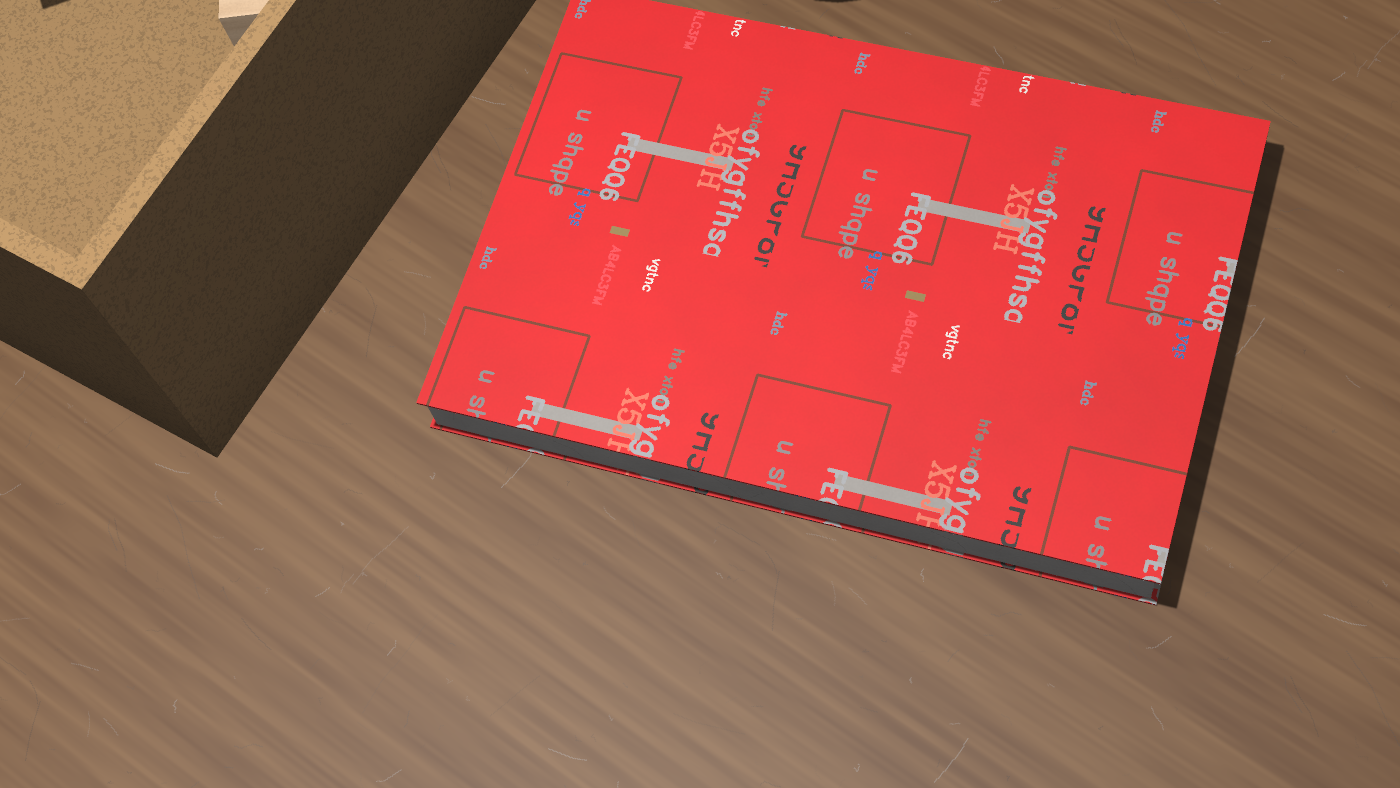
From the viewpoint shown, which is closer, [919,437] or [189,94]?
[919,437]

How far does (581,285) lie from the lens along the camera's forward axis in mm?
710

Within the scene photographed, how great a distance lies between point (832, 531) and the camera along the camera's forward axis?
687 mm

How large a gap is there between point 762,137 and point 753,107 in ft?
0.039

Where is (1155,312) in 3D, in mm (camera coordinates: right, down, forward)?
(139, -25, 683)

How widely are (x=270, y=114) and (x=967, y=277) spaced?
21.8 cm

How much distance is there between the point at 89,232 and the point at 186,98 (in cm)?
5.9

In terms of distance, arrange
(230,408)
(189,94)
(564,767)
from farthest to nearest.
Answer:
(189,94) → (230,408) → (564,767)

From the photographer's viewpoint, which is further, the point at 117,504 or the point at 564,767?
the point at 117,504

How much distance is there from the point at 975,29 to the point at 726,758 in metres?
0.264

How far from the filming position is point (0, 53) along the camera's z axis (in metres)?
0.795

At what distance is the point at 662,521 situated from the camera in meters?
0.695

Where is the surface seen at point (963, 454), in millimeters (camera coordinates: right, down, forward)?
(79, 18, 671)

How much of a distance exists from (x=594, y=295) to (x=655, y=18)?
105mm

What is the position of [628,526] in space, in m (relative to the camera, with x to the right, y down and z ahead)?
(-0.022, 0.041, 0.696)

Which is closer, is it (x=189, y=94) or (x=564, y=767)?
(x=564, y=767)

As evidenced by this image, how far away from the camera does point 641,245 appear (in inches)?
28.10

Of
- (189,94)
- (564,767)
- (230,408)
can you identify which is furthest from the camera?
(189,94)

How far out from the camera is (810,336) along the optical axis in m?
0.693

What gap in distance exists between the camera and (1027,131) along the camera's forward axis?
0.715 meters

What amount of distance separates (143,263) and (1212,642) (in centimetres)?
33.0

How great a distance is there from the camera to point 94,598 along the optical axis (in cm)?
70.7

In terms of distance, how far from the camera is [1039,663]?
26.08 inches
